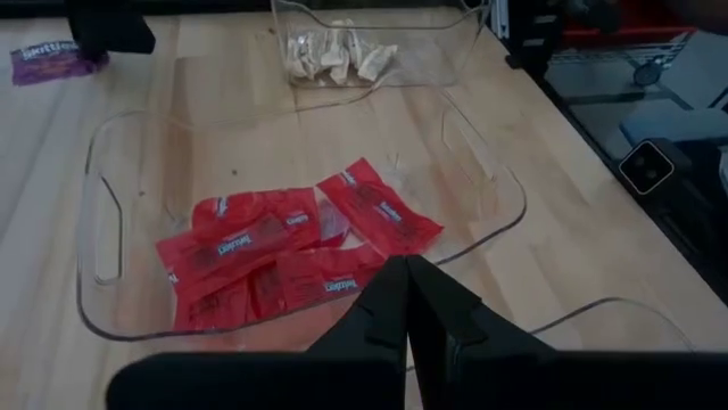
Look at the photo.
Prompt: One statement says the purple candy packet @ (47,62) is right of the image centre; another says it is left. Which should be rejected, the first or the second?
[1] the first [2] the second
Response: [1] the first

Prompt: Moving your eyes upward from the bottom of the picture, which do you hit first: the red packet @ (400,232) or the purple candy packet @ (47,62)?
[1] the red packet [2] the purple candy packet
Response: [1] the red packet

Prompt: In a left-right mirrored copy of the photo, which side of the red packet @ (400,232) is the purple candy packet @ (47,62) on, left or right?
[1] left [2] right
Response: [2] right

